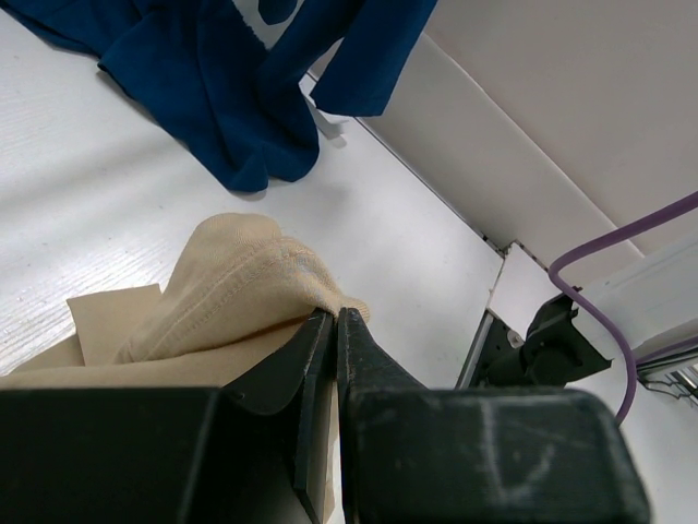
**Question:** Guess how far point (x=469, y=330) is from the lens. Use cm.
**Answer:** Approximately 54.6 cm.

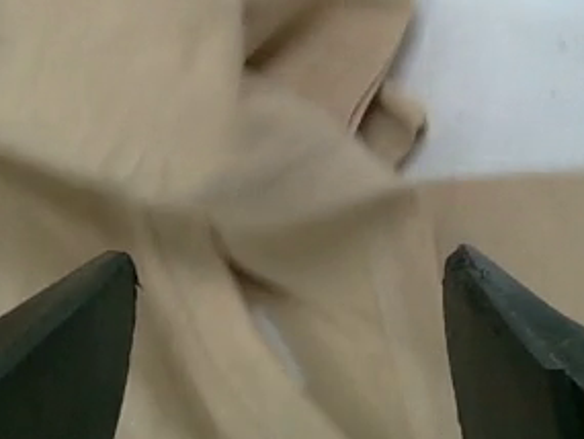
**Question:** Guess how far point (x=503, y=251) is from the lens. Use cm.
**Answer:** Approximately 24.0 cm.

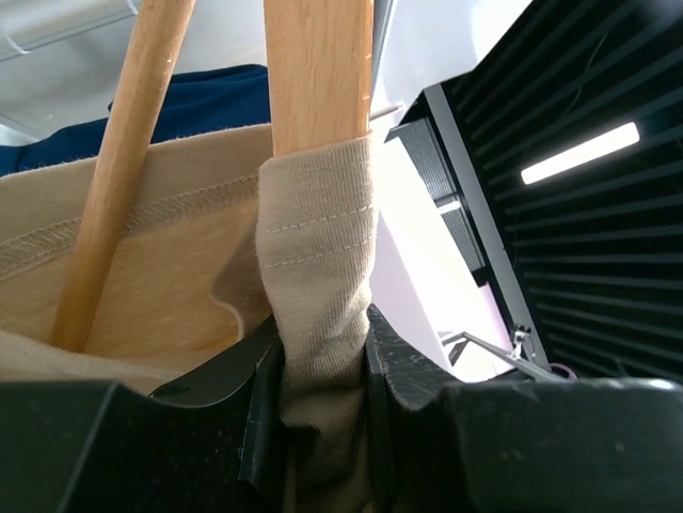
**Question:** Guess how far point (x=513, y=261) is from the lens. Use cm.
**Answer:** Approximately 407.0 cm.

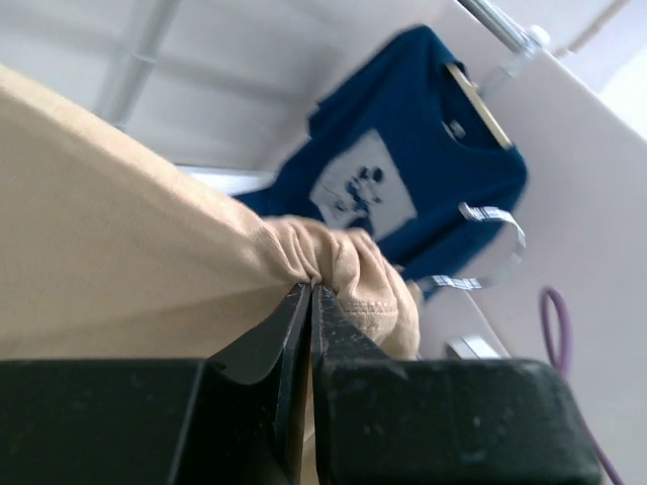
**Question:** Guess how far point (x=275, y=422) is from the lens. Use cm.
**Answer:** Approximately 6.5 cm.

